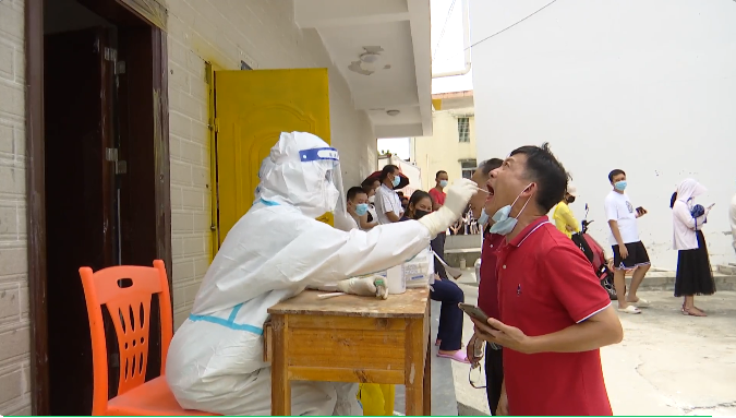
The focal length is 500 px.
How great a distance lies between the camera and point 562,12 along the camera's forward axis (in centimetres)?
909

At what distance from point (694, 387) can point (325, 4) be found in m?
4.40

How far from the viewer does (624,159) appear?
346 inches

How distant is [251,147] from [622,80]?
7.96 metres

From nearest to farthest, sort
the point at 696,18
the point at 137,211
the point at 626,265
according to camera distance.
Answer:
the point at 137,211 → the point at 626,265 → the point at 696,18

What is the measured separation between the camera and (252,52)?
3.75 m

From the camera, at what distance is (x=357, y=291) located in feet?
5.70

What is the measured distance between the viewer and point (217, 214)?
3.12 m

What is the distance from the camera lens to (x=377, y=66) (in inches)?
280

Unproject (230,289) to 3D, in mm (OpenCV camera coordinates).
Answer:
(-454, 267, 1649)

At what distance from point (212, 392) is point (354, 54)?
5712 mm

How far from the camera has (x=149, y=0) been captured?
7.95 ft

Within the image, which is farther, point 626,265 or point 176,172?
point 626,265

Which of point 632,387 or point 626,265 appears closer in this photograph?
point 632,387

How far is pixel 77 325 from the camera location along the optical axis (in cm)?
270

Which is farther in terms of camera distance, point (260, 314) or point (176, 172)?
point (176, 172)

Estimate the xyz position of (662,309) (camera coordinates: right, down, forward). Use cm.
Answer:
(350, 119, 593)

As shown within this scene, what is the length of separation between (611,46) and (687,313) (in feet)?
17.4

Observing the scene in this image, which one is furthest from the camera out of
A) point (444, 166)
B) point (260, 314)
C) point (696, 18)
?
point (444, 166)

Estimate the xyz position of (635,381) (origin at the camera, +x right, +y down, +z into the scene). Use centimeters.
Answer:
(189, 122, 354)

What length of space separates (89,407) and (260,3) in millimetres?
3026

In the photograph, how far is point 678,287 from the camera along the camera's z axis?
18.0ft

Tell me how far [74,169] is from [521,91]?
820cm
